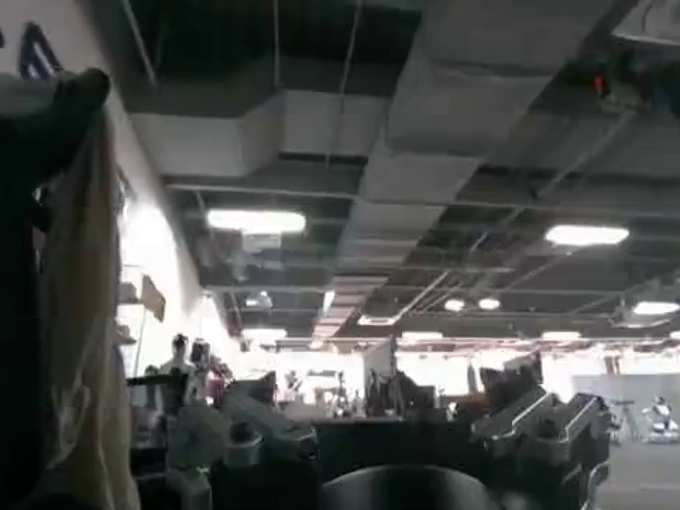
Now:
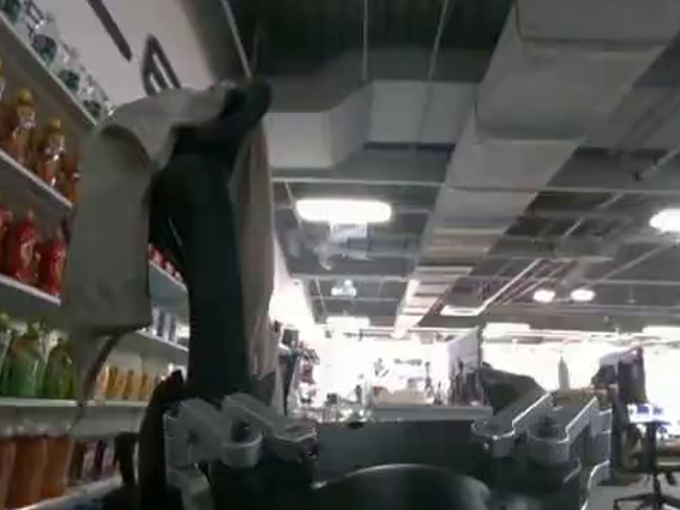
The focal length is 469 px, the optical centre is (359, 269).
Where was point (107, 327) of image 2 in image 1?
out of view
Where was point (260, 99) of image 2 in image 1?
[94, 93]
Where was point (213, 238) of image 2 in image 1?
[14, 247]
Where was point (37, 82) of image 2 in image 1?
out of view
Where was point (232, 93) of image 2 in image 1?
[66, 84]
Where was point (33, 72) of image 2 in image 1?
out of view
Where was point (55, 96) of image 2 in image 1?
out of view
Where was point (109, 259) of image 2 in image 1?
out of view
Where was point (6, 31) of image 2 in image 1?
out of view
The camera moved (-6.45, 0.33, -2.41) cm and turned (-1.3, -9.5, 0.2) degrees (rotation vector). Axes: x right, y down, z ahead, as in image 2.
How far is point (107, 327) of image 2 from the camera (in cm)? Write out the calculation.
In image 1: out of view, so can't triangulate
Estimated depth ~ 41.0 cm
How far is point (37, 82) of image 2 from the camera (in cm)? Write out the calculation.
In image 1: out of view, so can't triangulate
Estimated depth ~ 99.9 cm
